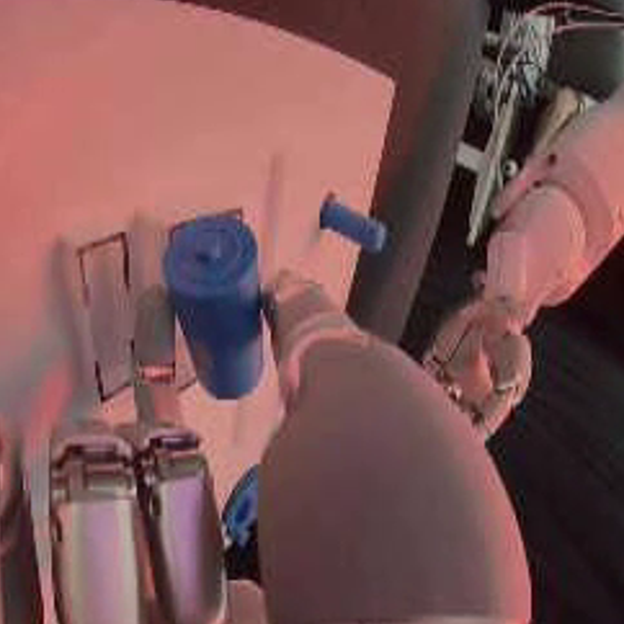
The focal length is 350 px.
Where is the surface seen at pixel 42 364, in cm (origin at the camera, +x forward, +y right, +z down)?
(10.2, -9.9, 1.3)

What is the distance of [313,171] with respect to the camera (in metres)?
0.220

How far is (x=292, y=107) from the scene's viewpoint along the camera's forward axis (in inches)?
7.27

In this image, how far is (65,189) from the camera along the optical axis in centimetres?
9.4

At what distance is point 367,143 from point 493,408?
21.9 cm

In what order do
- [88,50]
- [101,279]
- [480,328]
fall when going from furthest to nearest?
[480,328] → [101,279] → [88,50]

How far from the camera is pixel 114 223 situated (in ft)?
0.378

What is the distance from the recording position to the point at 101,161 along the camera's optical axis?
10.3 cm

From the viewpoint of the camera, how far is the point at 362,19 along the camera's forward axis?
0.719ft

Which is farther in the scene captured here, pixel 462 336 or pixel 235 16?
pixel 462 336

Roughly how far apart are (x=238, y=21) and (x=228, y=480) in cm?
26.7

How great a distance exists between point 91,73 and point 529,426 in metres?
1.592

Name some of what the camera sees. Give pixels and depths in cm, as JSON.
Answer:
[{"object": "small blue peg", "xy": [349, 230], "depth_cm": 22.7}]

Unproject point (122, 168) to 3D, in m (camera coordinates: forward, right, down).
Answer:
(0.111, -0.066, -0.044)

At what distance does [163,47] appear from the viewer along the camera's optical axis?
110 millimetres

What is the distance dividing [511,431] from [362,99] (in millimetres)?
1334

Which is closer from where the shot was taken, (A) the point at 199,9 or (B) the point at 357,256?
(A) the point at 199,9

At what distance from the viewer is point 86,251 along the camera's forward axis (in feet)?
0.350
